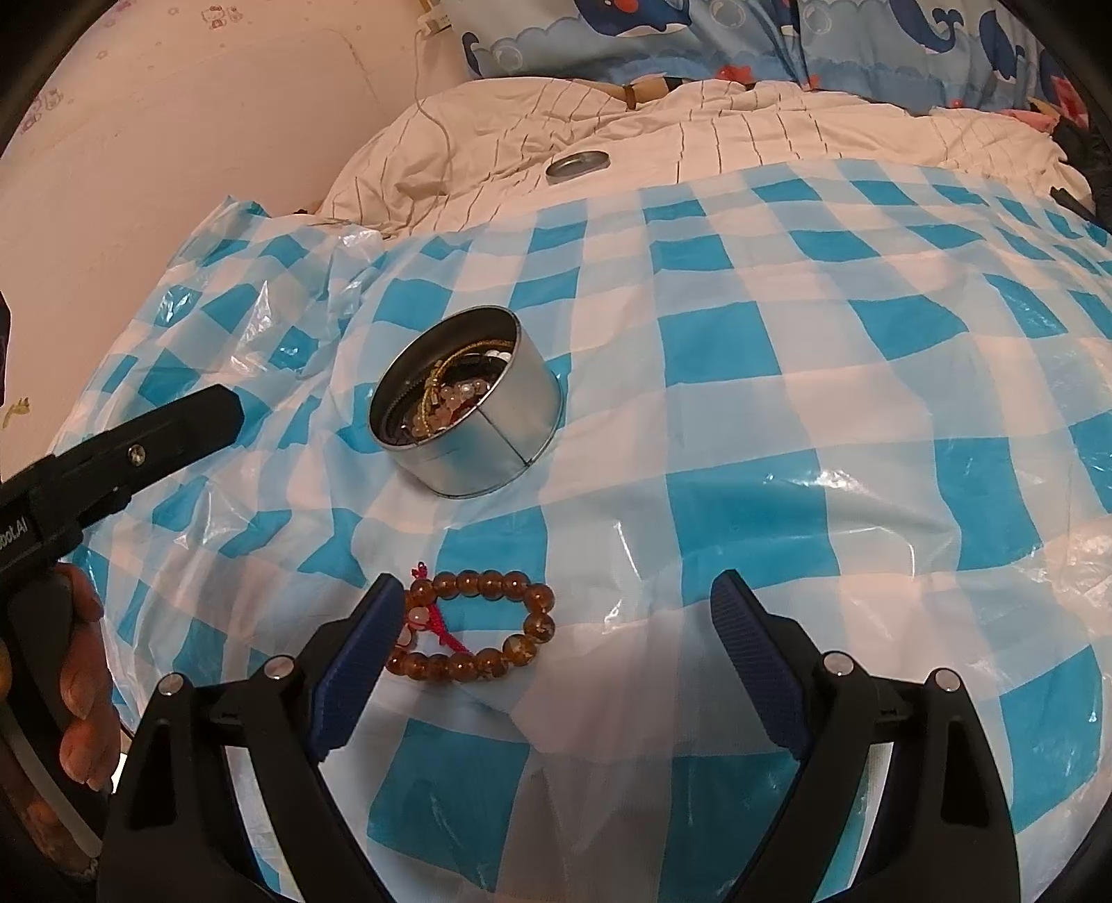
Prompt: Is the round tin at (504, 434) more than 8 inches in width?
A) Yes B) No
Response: B

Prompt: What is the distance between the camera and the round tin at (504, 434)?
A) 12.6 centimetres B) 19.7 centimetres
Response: B

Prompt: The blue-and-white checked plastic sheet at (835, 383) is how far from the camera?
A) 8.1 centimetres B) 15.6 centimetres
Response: B

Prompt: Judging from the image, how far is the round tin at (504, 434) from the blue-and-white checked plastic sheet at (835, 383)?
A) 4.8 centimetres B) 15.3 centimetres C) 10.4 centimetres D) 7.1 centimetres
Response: B

